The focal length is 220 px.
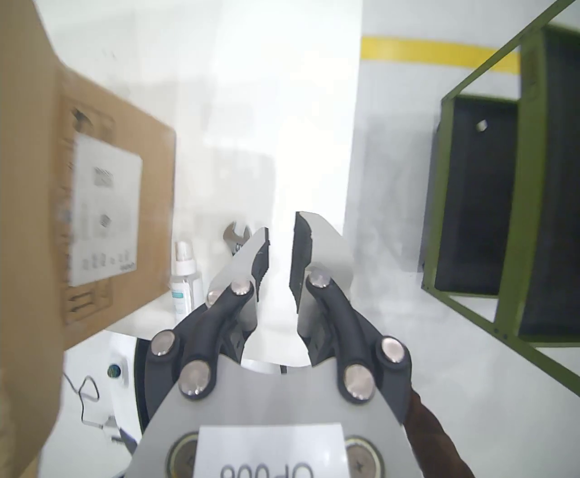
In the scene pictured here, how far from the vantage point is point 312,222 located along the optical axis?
11.0 cm

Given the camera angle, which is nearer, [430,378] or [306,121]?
[306,121]

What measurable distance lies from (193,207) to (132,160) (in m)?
0.097

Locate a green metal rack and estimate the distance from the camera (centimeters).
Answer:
(498, 204), 67.2 centimeters

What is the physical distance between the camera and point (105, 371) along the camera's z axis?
1.084 meters

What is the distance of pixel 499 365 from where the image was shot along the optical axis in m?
0.839

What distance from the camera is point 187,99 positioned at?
29.9 centimetres

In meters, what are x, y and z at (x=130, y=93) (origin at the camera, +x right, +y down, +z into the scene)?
(-0.227, -0.203, 0.310)

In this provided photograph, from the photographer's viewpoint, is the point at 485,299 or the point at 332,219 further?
the point at 485,299

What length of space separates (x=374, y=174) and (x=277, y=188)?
0.683 m

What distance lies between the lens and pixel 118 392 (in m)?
0.692

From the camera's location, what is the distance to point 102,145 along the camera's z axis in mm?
193

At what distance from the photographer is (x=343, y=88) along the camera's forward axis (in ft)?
0.888

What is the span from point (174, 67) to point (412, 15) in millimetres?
1062

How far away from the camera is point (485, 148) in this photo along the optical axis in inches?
25.95

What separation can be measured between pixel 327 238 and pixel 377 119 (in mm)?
917

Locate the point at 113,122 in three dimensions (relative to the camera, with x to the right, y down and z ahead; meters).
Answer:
(-0.163, -0.103, 0.201)

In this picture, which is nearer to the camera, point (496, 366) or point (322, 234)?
point (322, 234)
